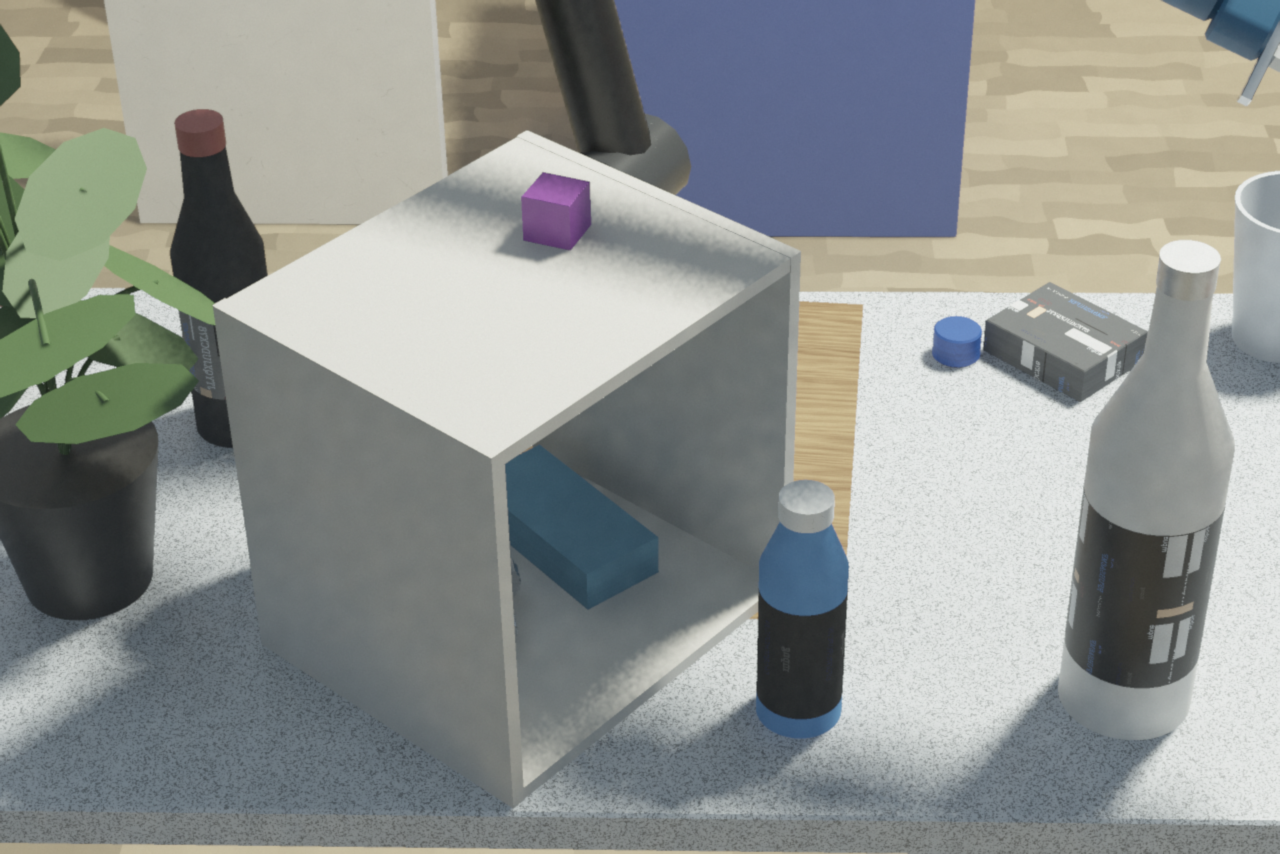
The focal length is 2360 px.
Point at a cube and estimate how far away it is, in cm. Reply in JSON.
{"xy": [556, 211], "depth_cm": 129.4}
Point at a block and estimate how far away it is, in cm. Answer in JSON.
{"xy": [575, 530], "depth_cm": 143.6}
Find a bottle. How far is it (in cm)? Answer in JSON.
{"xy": [1150, 520], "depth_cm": 124.4}
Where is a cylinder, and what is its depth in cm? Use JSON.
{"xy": [957, 341], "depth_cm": 161.9}
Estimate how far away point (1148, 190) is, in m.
3.307
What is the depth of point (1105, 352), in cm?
159.9
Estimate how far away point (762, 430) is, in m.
1.382
